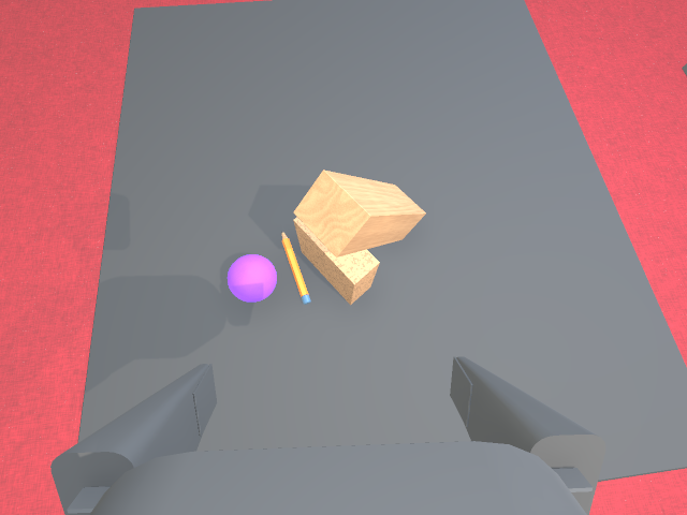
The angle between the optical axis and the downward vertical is 20°.
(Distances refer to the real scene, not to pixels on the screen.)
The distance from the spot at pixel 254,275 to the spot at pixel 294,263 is 66 mm.
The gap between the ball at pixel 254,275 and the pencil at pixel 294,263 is 23 mm.
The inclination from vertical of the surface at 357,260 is 90°.
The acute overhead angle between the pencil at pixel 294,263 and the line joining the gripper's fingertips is 71°.
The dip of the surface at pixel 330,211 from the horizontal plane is 39°.
